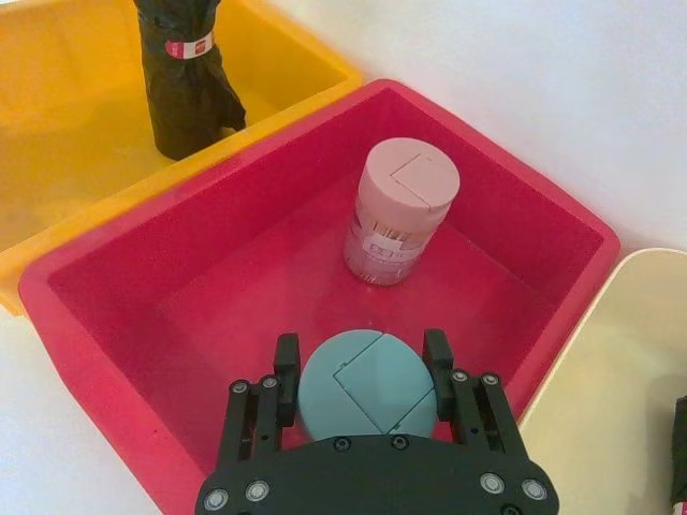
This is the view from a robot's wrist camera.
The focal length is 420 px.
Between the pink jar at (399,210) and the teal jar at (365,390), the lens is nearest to the teal jar.
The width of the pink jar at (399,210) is 0.044 meters.
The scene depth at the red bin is 0.221 meters.
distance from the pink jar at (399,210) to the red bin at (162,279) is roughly 0.128 meters
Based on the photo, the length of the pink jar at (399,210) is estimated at 0.088 meters.
